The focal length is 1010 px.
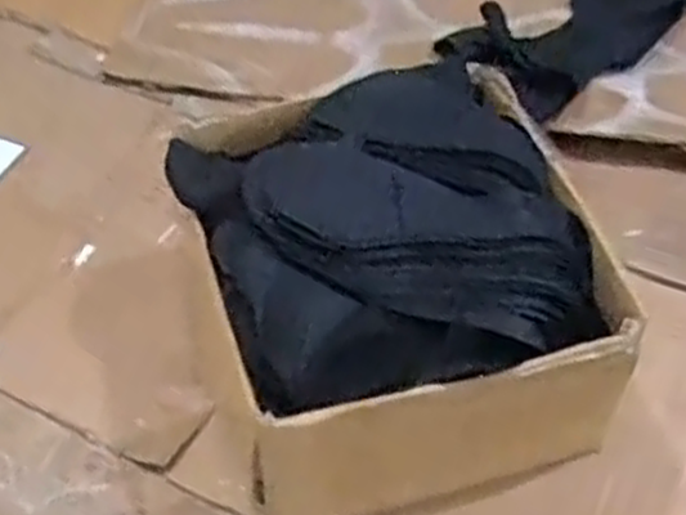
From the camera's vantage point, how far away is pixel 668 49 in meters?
1.107

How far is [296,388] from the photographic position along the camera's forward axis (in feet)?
2.065

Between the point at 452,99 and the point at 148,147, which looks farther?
the point at 148,147

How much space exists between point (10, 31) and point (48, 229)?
1.121 ft

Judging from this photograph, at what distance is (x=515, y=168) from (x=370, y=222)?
0.116m

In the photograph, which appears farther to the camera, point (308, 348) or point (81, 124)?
point (81, 124)

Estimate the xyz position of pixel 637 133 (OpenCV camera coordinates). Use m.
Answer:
(0.276, -0.117, 0.977)

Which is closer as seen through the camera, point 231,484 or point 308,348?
point 308,348

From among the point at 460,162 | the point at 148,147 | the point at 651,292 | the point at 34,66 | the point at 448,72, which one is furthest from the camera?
the point at 34,66

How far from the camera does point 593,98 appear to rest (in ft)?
3.380

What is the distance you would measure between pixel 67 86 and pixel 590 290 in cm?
65.8

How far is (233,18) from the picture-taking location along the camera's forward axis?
1145 millimetres

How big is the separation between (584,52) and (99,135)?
521 millimetres

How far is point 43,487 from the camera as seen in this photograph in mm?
766

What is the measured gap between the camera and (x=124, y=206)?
0.970 metres

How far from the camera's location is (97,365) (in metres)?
0.833

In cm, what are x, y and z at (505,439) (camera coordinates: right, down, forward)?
(11.2, 12.6, 70.9)

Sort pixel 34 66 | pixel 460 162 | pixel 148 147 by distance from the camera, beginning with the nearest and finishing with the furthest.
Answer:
1. pixel 460 162
2. pixel 148 147
3. pixel 34 66

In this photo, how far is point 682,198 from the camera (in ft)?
3.083

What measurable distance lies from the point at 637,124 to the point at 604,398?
1.198ft

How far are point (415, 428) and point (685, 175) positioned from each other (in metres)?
0.445

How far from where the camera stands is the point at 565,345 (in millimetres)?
662

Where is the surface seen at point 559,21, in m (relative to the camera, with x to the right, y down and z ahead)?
(0.230, -0.252, 1.104)
